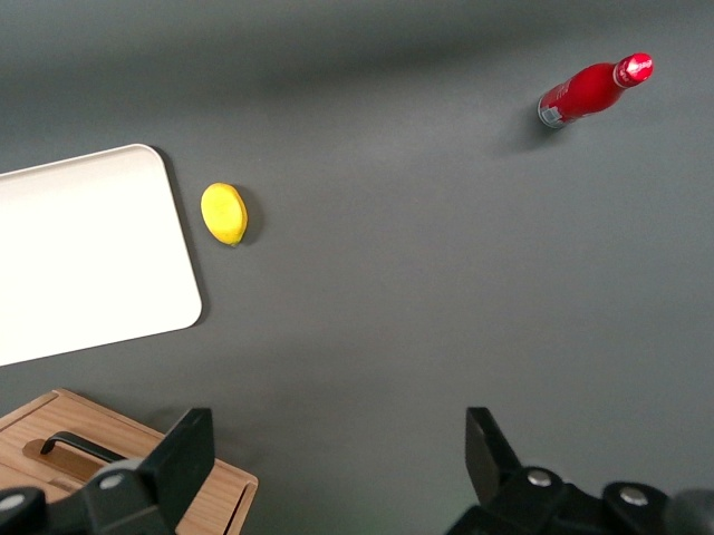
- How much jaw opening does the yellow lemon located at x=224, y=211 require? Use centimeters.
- Roughly 5.5 centimeters.
